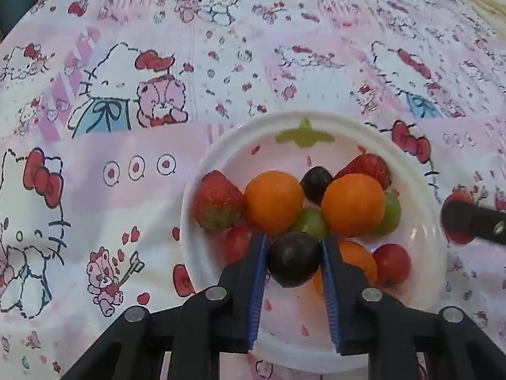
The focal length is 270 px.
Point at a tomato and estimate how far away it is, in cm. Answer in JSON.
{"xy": [460, 238], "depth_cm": 13.4}
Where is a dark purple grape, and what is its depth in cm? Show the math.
Pixel: (294, 259)
Edge pixels: (294, 230), (294, 287)
Apparent size = 287 - 230 = 57 px
Real size: about 2.5 cm
Depth = focal length * real size / apparent size = 270 * 2.5 / 57 = 11.8 cm
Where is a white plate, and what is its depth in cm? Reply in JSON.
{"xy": [422, 244], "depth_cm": 19.9}
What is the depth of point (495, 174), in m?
0.256
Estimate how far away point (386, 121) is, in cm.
25.0
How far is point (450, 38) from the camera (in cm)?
43.8
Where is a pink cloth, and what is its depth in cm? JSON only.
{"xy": [114, 200], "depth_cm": 16.2}
